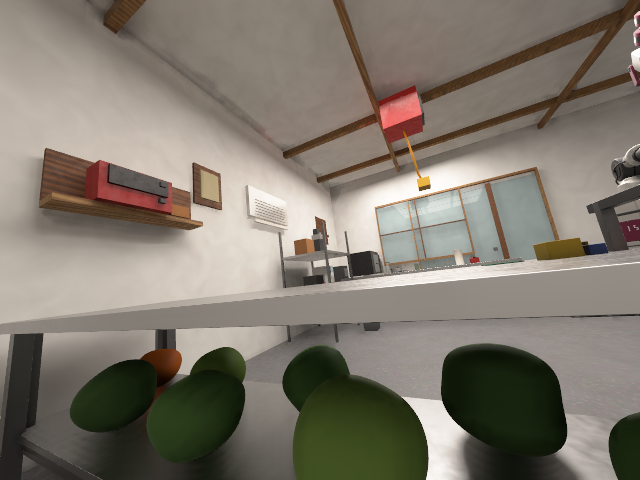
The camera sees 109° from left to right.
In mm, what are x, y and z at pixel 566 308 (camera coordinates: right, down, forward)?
(265, 74, 244)

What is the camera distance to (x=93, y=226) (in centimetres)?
187.3

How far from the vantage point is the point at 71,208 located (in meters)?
1.649

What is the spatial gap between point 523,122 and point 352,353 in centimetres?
602.3

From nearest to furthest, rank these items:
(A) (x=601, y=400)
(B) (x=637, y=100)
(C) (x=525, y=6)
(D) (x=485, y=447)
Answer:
(D) (x=485, y=447)
(A) (x=601, y=400)
(C) (x=525, y=6)
(B) (x=637, y=100)

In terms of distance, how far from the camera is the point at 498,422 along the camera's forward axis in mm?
618

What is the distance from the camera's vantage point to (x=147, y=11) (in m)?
2.260

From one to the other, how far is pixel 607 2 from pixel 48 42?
5821 millimetres

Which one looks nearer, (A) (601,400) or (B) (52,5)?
(A) (601,400)

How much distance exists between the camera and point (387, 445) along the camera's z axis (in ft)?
1.575

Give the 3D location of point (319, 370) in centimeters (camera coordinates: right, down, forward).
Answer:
(-0.2, 53.5, 92.9)

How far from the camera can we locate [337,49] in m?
2.864

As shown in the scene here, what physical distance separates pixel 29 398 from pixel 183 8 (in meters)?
3.344

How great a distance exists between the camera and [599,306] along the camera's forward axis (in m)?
0.233

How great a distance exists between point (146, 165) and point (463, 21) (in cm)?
398.4

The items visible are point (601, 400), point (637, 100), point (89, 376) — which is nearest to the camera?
point (601, 400)

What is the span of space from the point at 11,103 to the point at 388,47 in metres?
3.660

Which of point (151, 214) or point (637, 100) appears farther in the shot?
point (637, 100)

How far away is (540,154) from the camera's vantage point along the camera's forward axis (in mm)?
4920

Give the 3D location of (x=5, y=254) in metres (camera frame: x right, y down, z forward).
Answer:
(-2.025, 0.093, 1.459)

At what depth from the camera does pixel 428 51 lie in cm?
303.9

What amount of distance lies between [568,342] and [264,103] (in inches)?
190.53

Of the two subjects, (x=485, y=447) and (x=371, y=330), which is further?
(x=371, y=330)
